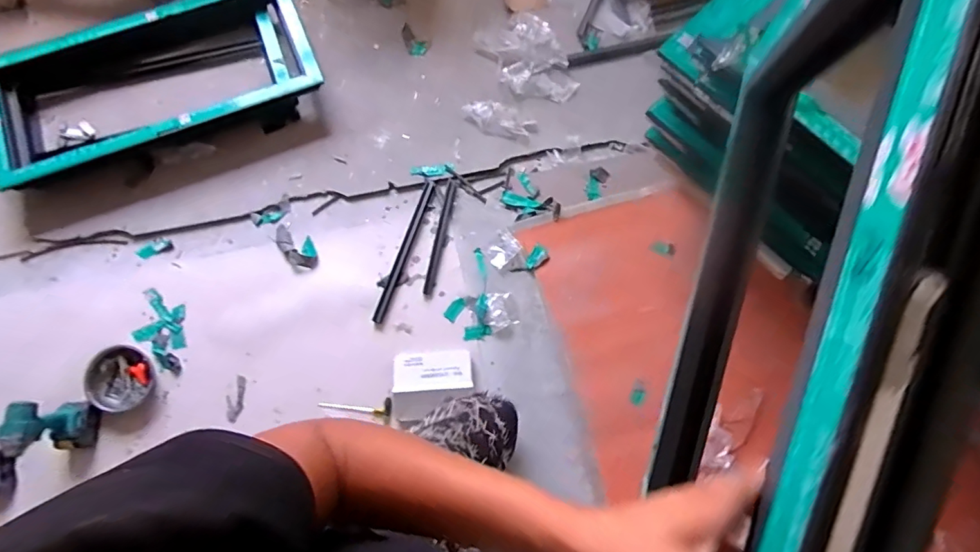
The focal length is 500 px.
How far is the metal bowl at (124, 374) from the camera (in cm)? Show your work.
Opposite edges: (83, 379), (156, 379)
Actual span ≈ 20.5 cm
Span in the image = 156 − 83 = 73 px
Depth = focal length × actual span ÷ span in the image = 500 × 20.5 ÷ 73 = 140.4 cm
